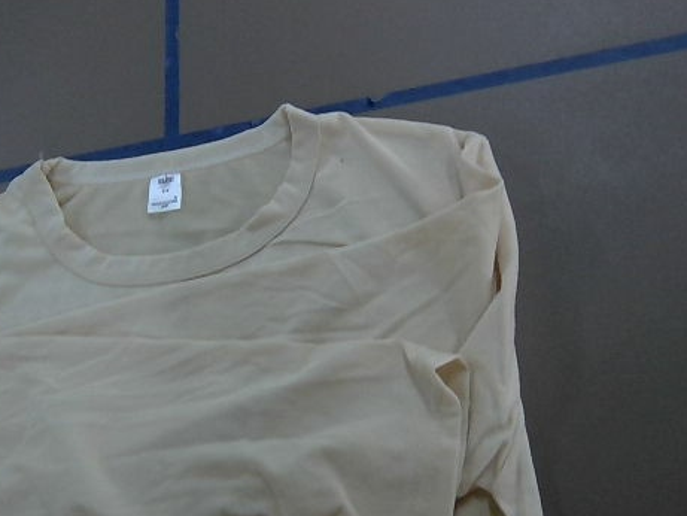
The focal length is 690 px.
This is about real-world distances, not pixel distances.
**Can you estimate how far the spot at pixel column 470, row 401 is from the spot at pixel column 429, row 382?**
2.2 centimetres

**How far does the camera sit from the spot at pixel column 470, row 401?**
33.2 centimetres

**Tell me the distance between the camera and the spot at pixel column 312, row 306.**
36.9 centimetres

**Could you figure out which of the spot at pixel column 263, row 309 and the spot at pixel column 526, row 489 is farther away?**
the spot at pixel column 263, row 309

